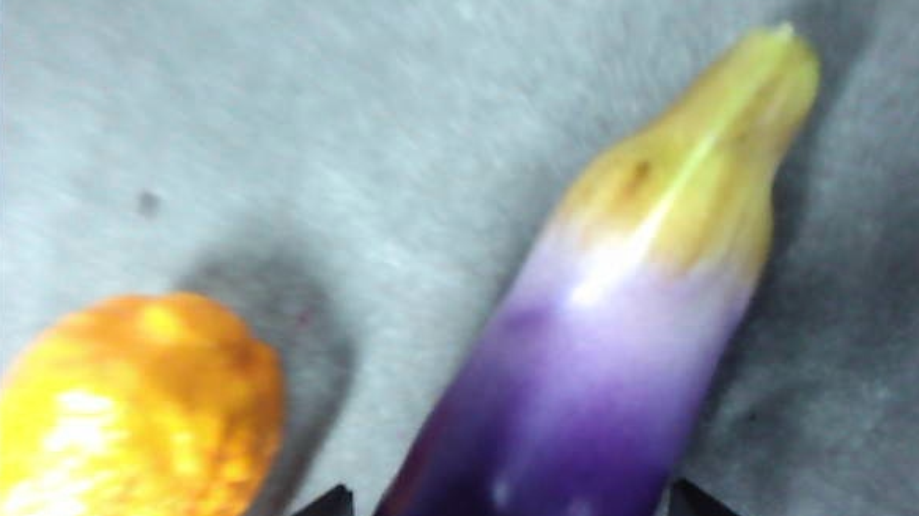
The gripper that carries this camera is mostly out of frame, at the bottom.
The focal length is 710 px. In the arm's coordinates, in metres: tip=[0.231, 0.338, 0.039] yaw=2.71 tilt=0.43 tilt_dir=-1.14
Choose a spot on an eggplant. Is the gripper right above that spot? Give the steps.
Eggplant: at (545, 497)
Going straight down, the gripper lands at: (515, 506)
Gap right in the picture ≈ 0.012 m
Gap up in the picture ≈ 0.011 m
Picture right, in the arm's axes = (cos(yaw), sin(yaw)) = (cos(2.71), sin(2.71)) = (-0.908, 0.418)
Picture up, in the arm's axes = (-sin(yaw), cos(yaw)) = (-0.418, -0.908)
Move = gap right * picture right + gap up * picture up = 0.012 * (-0.908, 0.418) + 0.011 * (-0.418, -0.908) = (-0.015, -0.005) m
Goal = tip + move = (0.231, 0.338) + (-0.015, -0.005) = (0.216, 0.333) m
Length of the move = sqrt((-0.015)^2 + (-0.005)^2) = 0.016 m
Lined up (within 0.02 m)? 0.016 < 0.02, so yes
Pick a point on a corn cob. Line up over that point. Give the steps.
Corn cob: at (121, 482)
Going straight down, the gripper lands at: (515, 506)
Gap right in the picture ≈ -0.062 m
Gap up in the picture ≈ 0.005 m
Picture right, in the arm's axes = (cos(yaw), sin(yaw)) = (cos(2.71), sin(2.71)) = (-0.908, 0.418)
Picture up, in the arm's axes = (-sin(yaw), cos(yaw)) = (-0.418, -0.908)
Move = gap right * picture right + gap up * picture up = -0.062 * (-0.908, 0.418) + 0.005 * (-0.418, -0.908) = (0.054, -0.030) m
Goal = tip + move = (0.231, 0.338) + (0.054, -0.030) = (0.285, 0.308) m
Length of the move = sqrt(0.054^2 + (-0.030)^2) = 0.062 m
Already lined up (within 0.02 m)? 0.062 >= 0.02, so no
